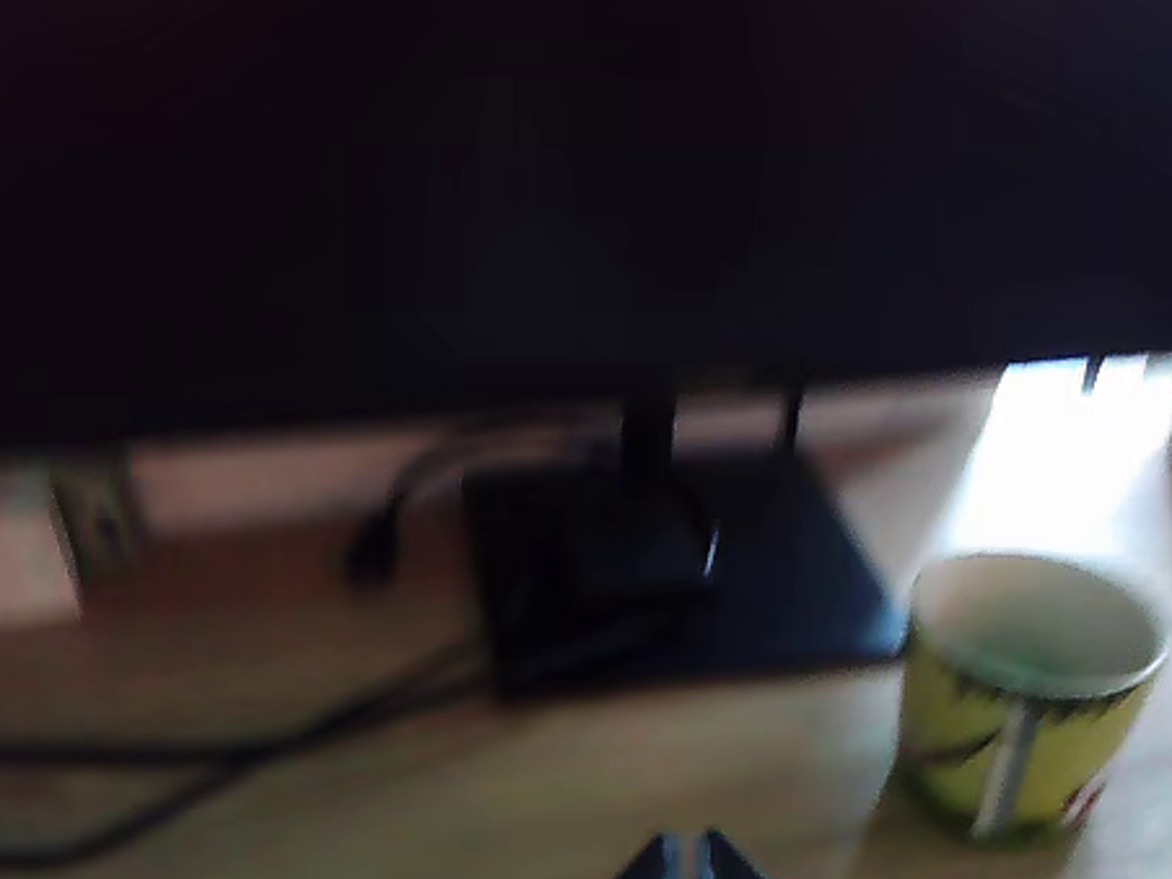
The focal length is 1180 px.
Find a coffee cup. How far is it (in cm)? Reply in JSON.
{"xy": [1028, 698], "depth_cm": 36.5}
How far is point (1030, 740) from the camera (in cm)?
37.4
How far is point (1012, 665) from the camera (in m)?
0.440
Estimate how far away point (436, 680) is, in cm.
47.7
